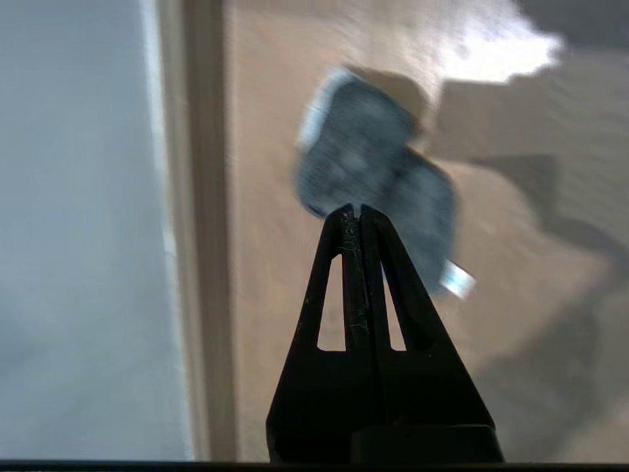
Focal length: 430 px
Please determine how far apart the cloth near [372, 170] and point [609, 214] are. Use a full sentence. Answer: In the real scene, the cloth near [372, 170] and point [609, 214] are separated by 0.166 m, point to point.
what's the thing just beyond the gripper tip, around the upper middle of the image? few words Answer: a dark grey cloth-like item
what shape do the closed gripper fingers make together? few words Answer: a tapered, triangle-like point
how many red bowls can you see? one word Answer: Zero
